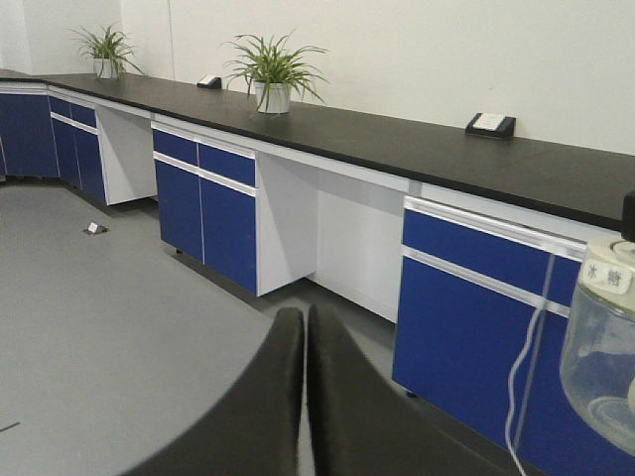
> depth check: the spot at 440,434 vs the spot at 459,166, which is farther
spot at 459,166
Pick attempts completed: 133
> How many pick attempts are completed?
133 pick attempts are completed.
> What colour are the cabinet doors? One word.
Blue
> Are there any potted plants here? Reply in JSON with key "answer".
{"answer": "yes"}
> Which is closer to where the photo was taken from, the black worktop @ 397,139 or the spot at 474,425?
spot at 474,425
> Now find how far the black worktop @ 397,139 is from the spot at 49,395. (Unit: cm) Number only.
137
> Depth check: which is nearer the camera, the spot at 565,425 or the spot at 208,309?
spot at 565,425
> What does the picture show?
A room with a grey floor and a long dark countertop over blue and white cabinets, with leafy potted plants on top and a clear container at the right edge.
